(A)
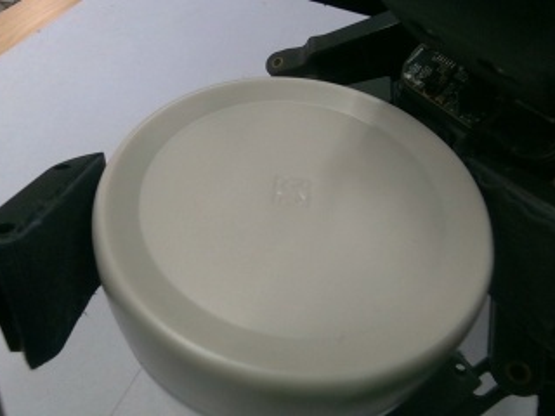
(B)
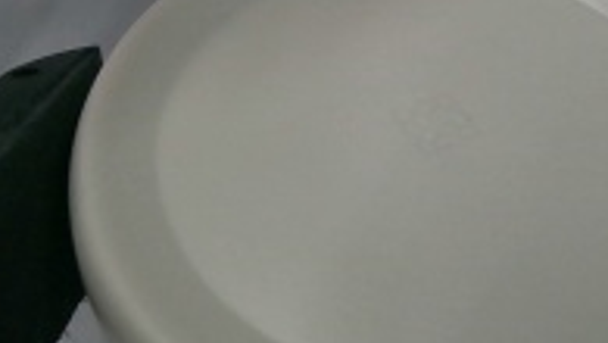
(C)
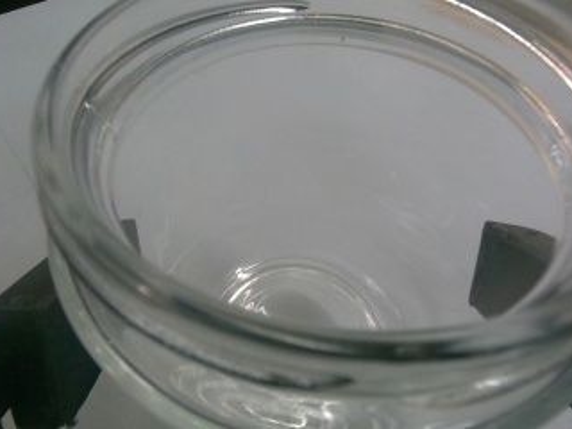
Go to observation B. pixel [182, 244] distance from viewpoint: 7.1 cm
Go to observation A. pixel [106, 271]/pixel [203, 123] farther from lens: pixel [203, 123]
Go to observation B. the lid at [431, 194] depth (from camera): 7.2 cm
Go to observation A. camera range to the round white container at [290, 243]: 6.8 cm
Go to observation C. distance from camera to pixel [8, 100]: 27.5 cm
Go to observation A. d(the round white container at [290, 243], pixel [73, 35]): 42.4 cm
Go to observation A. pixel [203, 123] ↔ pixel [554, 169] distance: 8.8 cm
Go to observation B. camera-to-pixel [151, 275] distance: 6.9 cm
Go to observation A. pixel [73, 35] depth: 38.1 cm
